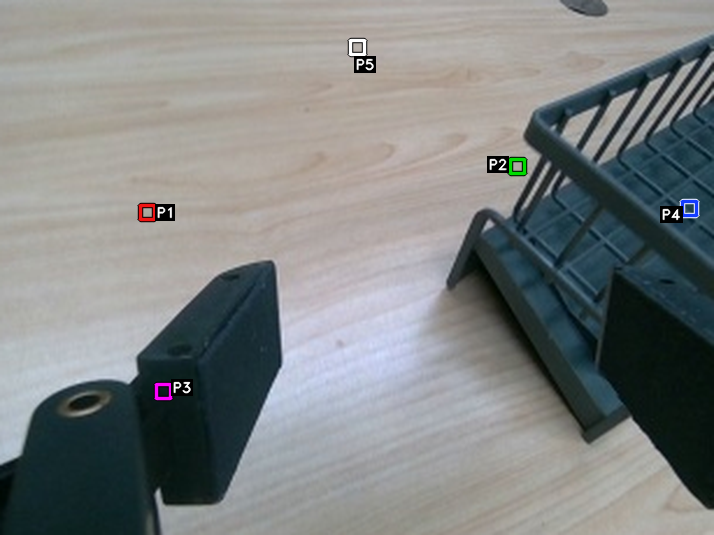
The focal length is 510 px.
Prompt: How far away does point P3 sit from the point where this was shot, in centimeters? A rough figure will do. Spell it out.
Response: seven centimetres

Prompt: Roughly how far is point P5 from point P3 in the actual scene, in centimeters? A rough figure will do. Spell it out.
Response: thirty-three centimetres

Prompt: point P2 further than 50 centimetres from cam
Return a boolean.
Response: false

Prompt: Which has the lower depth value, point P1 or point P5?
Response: point P1

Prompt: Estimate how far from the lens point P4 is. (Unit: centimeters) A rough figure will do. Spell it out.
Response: twenty-four centimetres

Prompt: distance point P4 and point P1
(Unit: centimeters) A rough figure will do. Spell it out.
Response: twenty-seven centimetres

